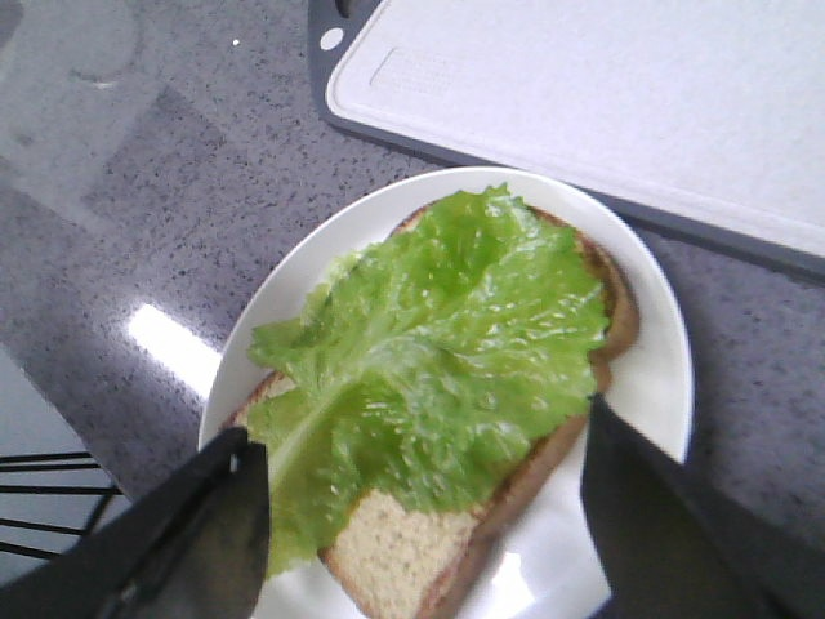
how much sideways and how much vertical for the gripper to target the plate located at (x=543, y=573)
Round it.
right: 4 cm / down: 7 cm
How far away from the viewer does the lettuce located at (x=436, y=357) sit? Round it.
20 cm
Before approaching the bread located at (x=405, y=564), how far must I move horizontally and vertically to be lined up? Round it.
left: 0 cm / down: 7 cm
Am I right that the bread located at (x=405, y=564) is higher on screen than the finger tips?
nope
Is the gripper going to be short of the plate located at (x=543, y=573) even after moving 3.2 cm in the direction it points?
yep
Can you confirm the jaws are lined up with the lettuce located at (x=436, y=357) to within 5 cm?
yep
